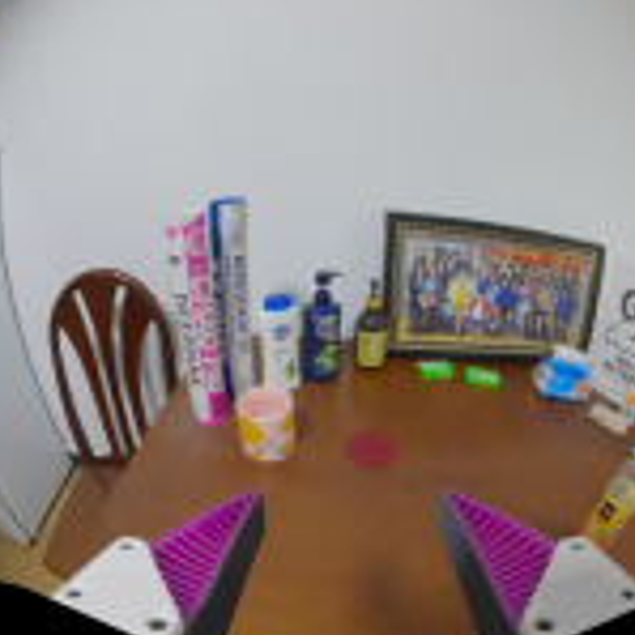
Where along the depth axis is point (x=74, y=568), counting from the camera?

Its depth is about 60.1 cm.

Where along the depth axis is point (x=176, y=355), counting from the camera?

Its depth is about 102.1 cm.

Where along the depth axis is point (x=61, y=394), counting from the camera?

Its depth is about 89.0 cm.

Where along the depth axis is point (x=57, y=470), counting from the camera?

Its depth is about 125.2 cm.

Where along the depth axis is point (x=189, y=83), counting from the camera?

Its depth is about 76.6 cm.

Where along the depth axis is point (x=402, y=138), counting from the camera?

Its depth is about 80.6 cm.

